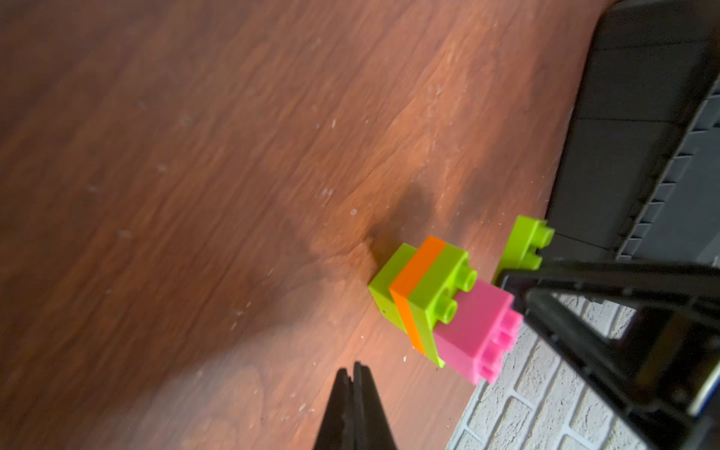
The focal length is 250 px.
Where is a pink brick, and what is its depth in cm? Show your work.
Location: (473, 341)
Opposite edges: (456, 371), (498, 288)
Size in the image = sqrt((498 - 456)^2 + (371 - 288)^2) = 93 px
Real size ≈ 4.3 cm
Depth = focal length * real size / size in the image = 250 * 4.3 / 93 = 11.6 cm
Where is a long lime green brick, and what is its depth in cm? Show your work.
Location: (448, 275)
Opposite edges: (422, 342), (457, 247)
Size in the image = sqrt((457 - 422)^2 + (342 - 247)^2) = 101 px
Real size ≈ 4.9 cm
Depth = focal length * real size / size in the image = 250 * 4.9 / 101 = 12.1 cm
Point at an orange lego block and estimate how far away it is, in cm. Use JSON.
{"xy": [408, 277], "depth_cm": 12.1}
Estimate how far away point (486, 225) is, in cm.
23.6
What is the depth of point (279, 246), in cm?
9.0
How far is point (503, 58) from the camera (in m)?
0.158
